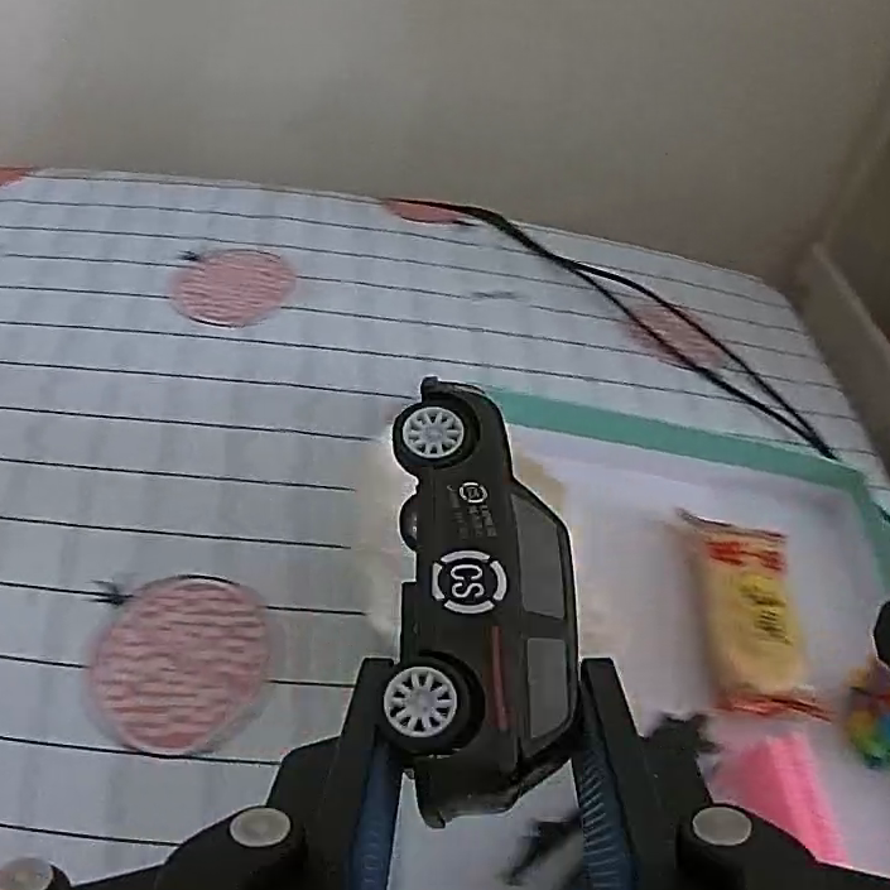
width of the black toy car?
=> 25 mm.
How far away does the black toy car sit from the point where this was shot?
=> 100 mm.
